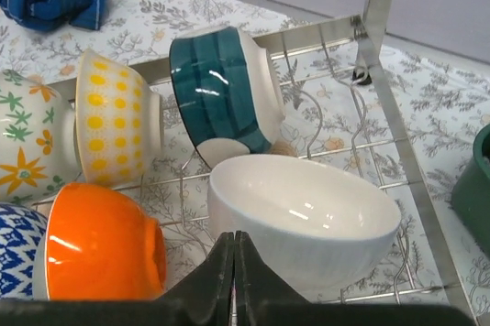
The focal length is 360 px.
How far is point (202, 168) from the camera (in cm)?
37.8
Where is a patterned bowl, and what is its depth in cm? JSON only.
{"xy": [120, 128], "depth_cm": 26.3}
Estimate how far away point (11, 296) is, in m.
0.227
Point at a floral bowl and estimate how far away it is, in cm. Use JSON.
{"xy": [30, 157], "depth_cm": 27.6}
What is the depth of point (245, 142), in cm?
25.6
